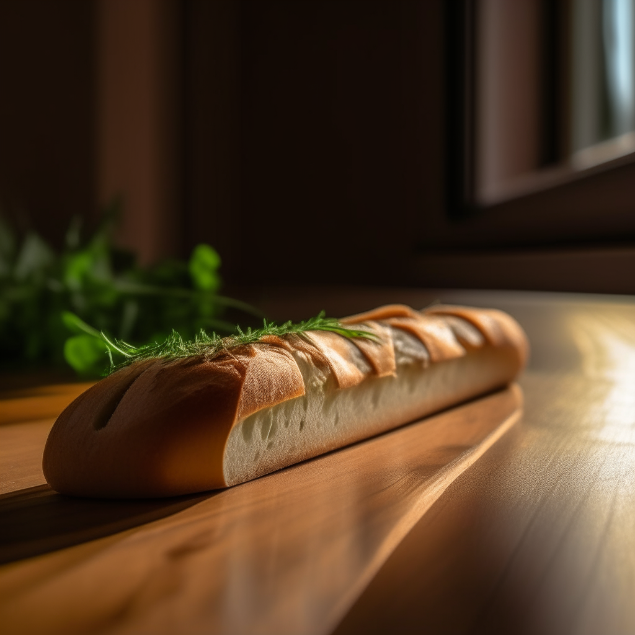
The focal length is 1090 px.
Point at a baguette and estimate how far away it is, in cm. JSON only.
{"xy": [275, 400], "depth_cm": 50.5}
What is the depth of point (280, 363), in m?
0.519
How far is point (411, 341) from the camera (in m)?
0.638
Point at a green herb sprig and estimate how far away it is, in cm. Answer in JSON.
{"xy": [204, 339], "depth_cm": 53.6}
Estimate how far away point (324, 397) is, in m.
0.551
